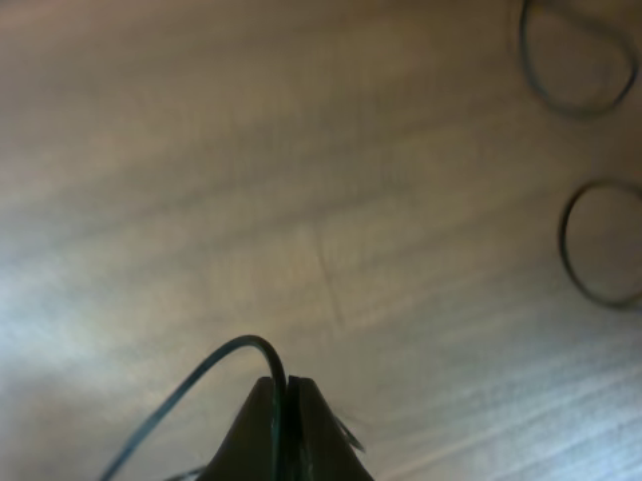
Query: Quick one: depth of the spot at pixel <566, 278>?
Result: Roughly 40.0cm from the viewpoint.
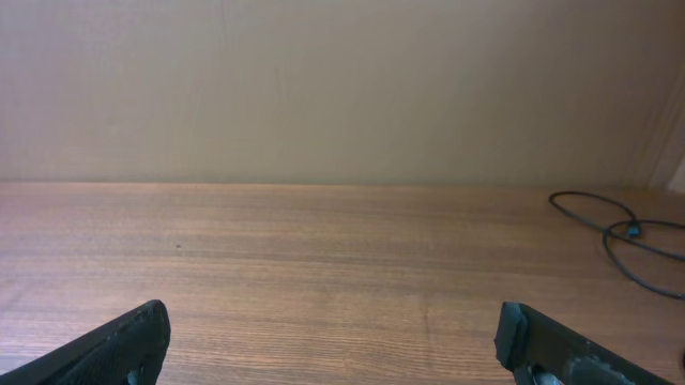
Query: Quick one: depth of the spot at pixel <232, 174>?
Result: Roughly 66.3cm from the viewpoint.
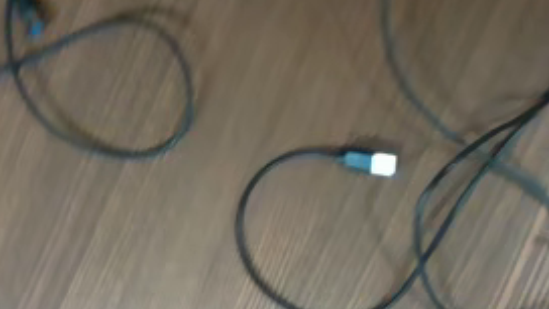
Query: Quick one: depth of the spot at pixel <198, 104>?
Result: Roughly 43.3cm from the viewpoint.
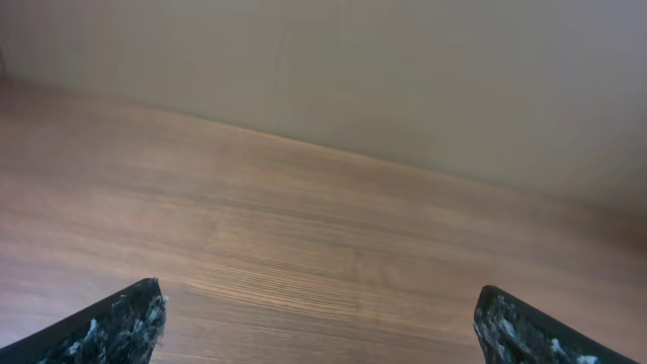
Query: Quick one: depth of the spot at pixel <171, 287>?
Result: Roughly 28.6cm from the viewpoint.
